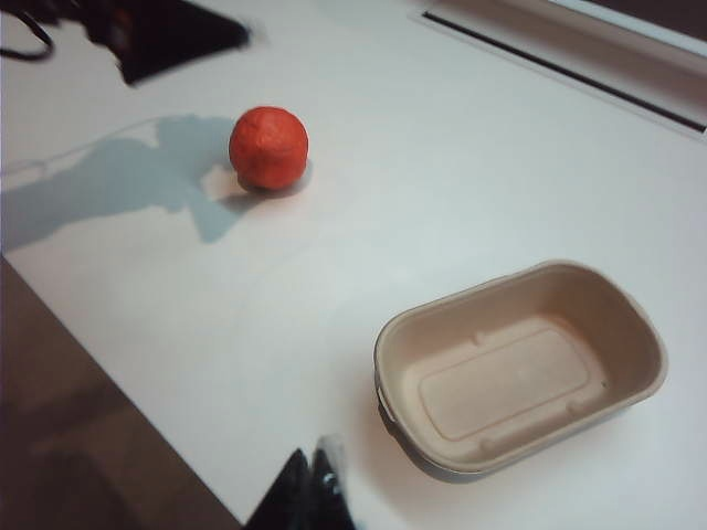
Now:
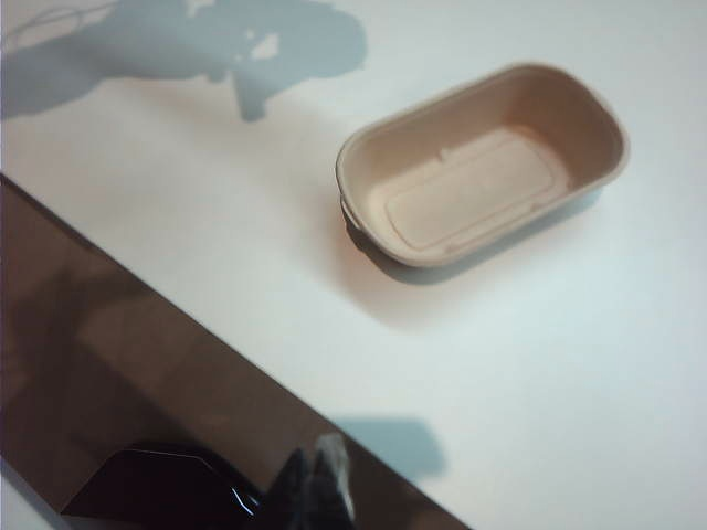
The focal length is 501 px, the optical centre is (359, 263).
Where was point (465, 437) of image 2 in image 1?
out of view
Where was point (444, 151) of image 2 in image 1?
[479, 335]
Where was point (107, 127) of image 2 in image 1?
[157, 280]
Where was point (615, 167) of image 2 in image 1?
[655, 380]
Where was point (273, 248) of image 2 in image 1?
[302, 423]
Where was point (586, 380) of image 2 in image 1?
out of view
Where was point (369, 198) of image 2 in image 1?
[403, 379]
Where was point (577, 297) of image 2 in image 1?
[617, 513]
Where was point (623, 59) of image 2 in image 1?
[655, 255]
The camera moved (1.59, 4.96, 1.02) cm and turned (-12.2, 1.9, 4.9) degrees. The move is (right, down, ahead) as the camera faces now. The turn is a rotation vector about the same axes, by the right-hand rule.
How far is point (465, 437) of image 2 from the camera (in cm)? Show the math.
Match in image 1: out of view, so can't triangulate
Depth ≈ 30.1 cm
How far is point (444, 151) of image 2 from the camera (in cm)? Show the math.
Match in image 1: (479, 335)
Lens distortion: small
With the camera's turn undone = (479, 335) rotated by (12.2, -1.9, -4.9) degrees = (462, 218)
Disparity in y = 218 - 151 = 67 px
Pixels from centre = 218 - 263 = -45 px
Depth = (focal length × move down - pixels from centre × move ahead) / disparity = (501 × 4.96 - (-45) × 1.02) / 67 = (2484.96 - (-45.9)) / 67 = 2530.86 / 67 = 37.8 cm
